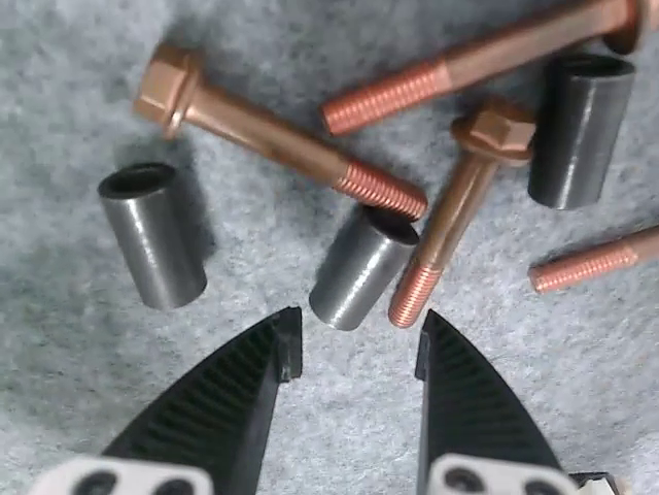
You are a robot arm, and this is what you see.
Please compute the straight-line distance between pixel [323, 431] and pixel [151, 294]. Use cm. Number only.
Answer: 10.6
Find the distance between pixel [26, 24] and pixel [276, 474]. Use cm. Number only.
Answer: 18.9
Pick the nearer of pixel [26, 24] and pixel [323, 431].
Answer: pixel [26, 24]
Give me the depth of pixel [151, 294]. Use cm. Number only.
Answer: 12.0
distance pixel [283, 446] and pixel [333, 120]
Use cm. Number only.
Answer: 14.5
